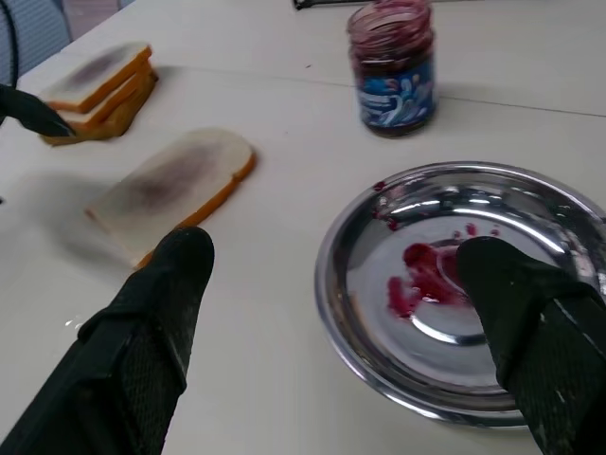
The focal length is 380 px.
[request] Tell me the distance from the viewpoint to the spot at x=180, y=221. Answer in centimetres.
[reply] The depth is 27.8 centimetres.
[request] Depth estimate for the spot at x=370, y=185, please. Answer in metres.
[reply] About 0.259 metres from the camera.
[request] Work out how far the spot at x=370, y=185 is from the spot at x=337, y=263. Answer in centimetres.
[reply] It's about 7.9 centimetres.
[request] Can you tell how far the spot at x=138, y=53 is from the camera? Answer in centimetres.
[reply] About 43.2 centimetres from the camera.
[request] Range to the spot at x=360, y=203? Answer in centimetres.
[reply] It's 22.1 centimetres away.
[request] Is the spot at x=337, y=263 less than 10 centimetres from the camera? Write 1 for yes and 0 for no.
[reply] 0
